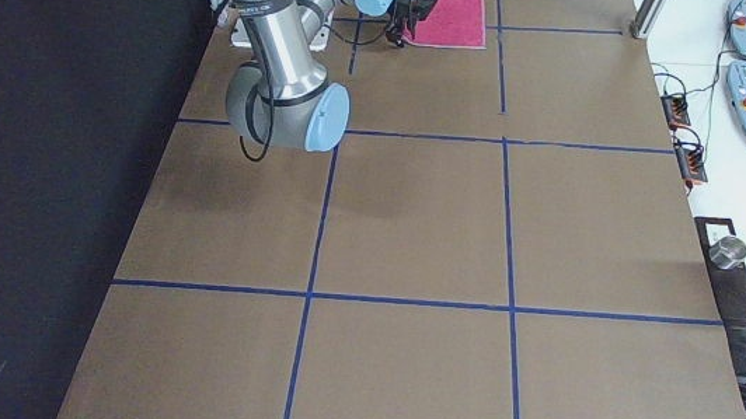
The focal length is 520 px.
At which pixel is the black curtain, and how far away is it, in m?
(87, 17), 1.017 m
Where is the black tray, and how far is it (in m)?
(732, 294), 1.061 m
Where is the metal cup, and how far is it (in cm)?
(729, 251), 109.4 cm
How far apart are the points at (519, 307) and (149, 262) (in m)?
0.75
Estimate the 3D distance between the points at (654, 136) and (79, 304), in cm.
134.6
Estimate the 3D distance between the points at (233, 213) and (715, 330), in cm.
99.1
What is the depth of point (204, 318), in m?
1.00
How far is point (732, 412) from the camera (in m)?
0.90
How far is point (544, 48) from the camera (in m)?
1.42
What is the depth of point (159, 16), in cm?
131.8
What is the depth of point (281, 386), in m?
0.93
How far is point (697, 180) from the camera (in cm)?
127.3
